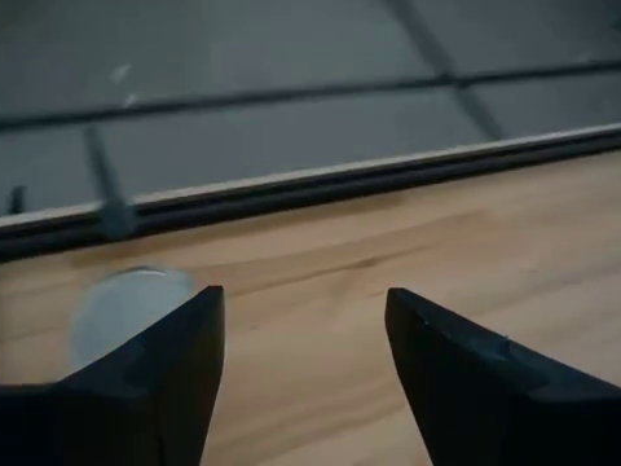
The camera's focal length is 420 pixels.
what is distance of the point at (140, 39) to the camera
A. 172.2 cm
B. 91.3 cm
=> A. 172.2 cm
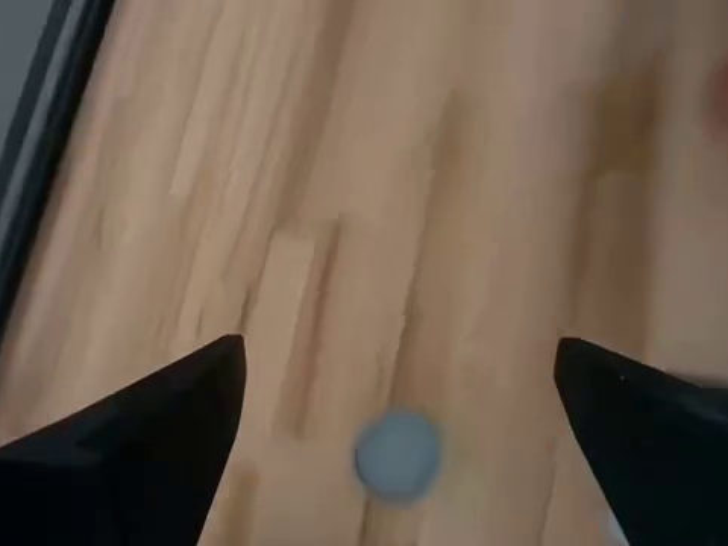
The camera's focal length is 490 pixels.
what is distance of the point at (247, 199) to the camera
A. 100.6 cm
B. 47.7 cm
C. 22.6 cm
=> B. 47.7 cm
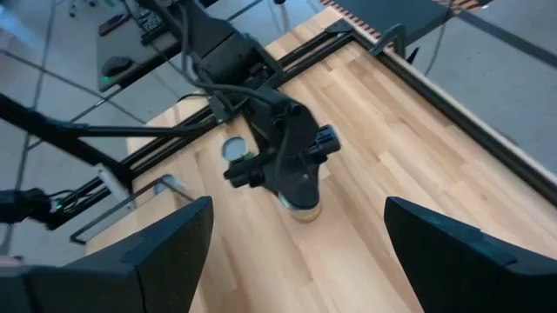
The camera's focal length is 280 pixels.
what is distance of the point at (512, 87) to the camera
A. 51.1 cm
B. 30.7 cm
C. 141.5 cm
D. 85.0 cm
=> C. 141.5 cm
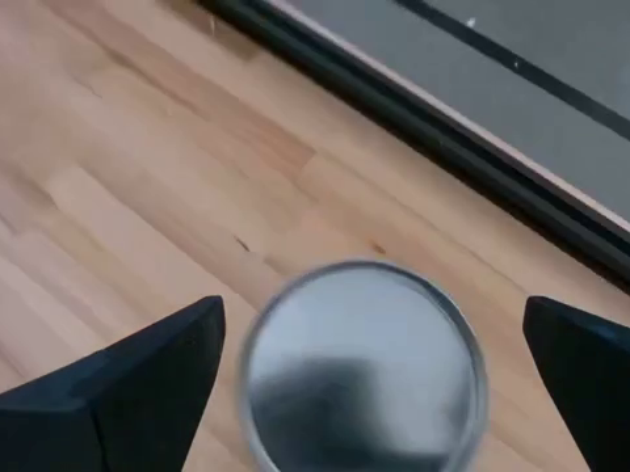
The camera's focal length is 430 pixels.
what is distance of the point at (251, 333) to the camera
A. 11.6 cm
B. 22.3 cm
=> B. 22.3 cm
